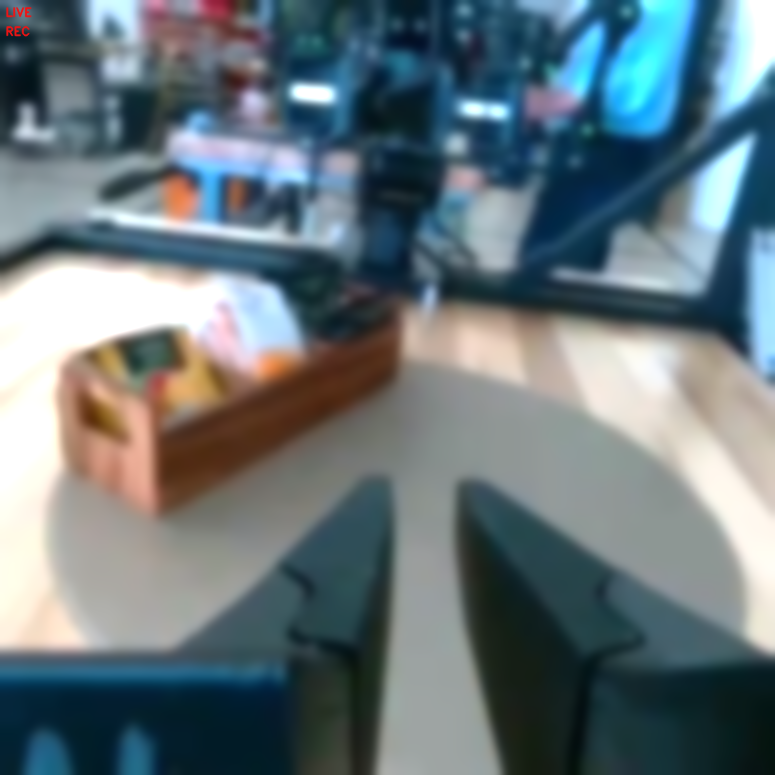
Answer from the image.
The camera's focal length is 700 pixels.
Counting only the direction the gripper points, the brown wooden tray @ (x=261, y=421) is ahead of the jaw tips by 29.9 centimeters.
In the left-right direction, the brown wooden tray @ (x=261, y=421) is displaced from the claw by 8.0 centimeters left.
